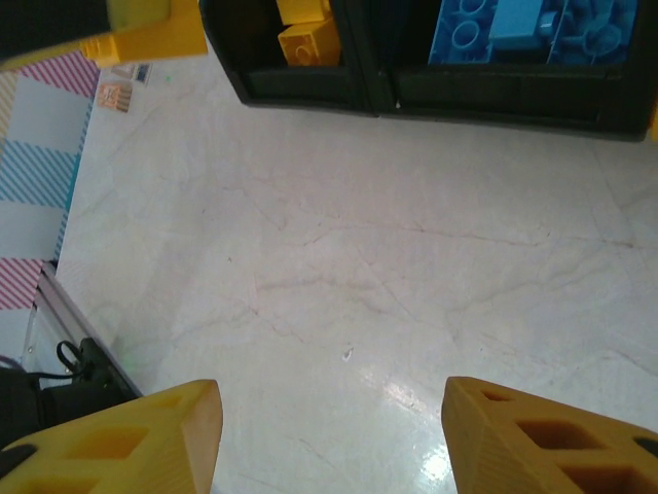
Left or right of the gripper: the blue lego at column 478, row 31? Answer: Confirmed: right.
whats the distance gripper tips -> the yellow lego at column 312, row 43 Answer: About 24.2 centimeters.
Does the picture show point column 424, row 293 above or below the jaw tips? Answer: Point column 424, row 293 appears above the jaw tips in the picture.
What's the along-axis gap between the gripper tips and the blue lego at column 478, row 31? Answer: Around 14.9 centimeters to go.
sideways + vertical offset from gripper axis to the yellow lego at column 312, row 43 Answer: It's 1.1 centimeters to the left and 7.6 centimeters up in the gripper's frame.
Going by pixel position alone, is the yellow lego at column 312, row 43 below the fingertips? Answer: No.
